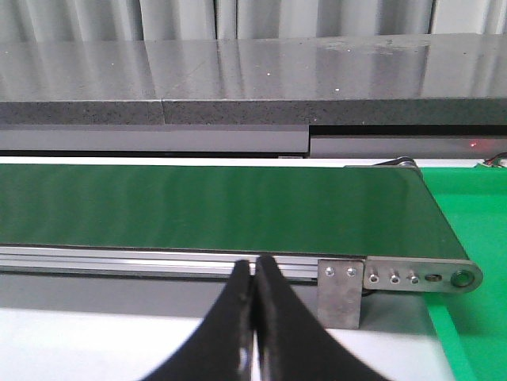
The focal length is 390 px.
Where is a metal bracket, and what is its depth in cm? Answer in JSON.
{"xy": [341, 275], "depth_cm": 29.3}
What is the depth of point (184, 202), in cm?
36.9
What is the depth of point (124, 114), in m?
0.599
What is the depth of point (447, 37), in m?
1.004
